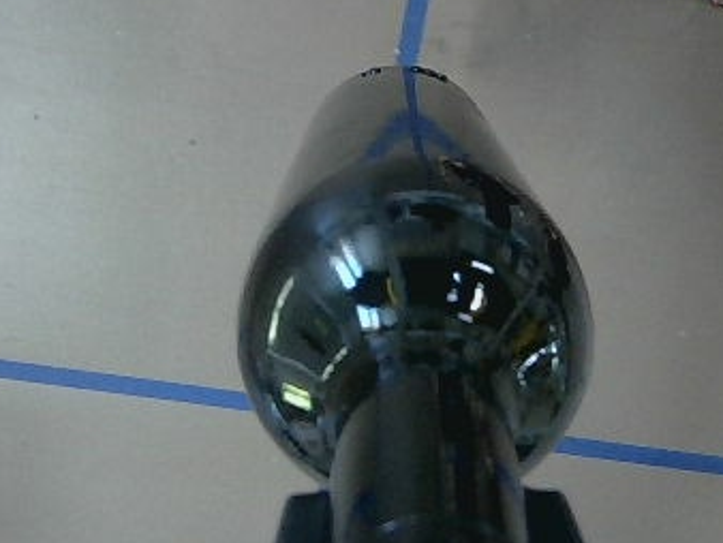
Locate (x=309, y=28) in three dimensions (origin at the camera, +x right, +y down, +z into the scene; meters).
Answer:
(-0.024, -0.111, 0.447)

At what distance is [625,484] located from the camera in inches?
20.84

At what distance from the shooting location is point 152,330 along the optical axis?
49.5cm

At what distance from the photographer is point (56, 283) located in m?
0.485

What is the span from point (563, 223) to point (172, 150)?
19.0 centimetres

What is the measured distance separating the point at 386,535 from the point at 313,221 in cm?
8.1

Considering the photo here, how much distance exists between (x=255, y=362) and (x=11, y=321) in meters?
0.326

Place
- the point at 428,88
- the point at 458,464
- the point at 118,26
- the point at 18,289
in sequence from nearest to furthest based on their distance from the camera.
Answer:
the point at 458,464
the point at 428,88
the point at 118,26
the point at 18,289

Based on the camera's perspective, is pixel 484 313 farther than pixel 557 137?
No

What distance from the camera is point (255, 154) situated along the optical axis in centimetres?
46.6

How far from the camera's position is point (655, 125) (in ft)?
1.528

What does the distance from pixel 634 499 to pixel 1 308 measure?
33.7 centimetres

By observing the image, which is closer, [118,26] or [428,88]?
[428,88]

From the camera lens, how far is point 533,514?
151 millimetres

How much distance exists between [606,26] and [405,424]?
1.113 ft

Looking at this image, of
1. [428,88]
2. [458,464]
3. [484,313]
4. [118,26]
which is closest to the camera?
[458,464]

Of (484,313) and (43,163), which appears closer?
(484,313)

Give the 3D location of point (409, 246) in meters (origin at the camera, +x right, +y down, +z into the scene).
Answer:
(0.009, -0.005, 0.189)

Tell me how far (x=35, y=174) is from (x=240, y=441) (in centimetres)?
16.9

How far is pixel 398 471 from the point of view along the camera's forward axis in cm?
14.7

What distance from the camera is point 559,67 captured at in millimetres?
455

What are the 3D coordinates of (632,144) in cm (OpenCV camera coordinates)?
(12.8, -6.0, 46.9)

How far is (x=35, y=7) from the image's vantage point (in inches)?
17.34
